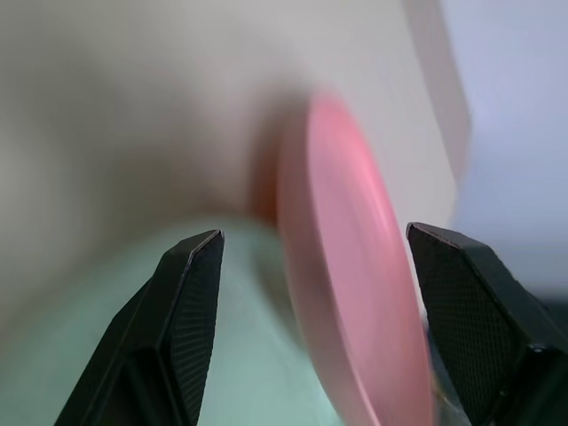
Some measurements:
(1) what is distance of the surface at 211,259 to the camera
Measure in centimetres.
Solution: Around 8.9 cm.
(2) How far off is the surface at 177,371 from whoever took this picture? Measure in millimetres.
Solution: Around 64 mm.
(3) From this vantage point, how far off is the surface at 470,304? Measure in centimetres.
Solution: Around 7.1 cm.
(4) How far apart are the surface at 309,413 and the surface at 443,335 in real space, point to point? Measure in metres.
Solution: Around 0.139 m.
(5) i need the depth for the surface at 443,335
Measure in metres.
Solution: Around 0.083 m.
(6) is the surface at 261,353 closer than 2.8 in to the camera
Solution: No.
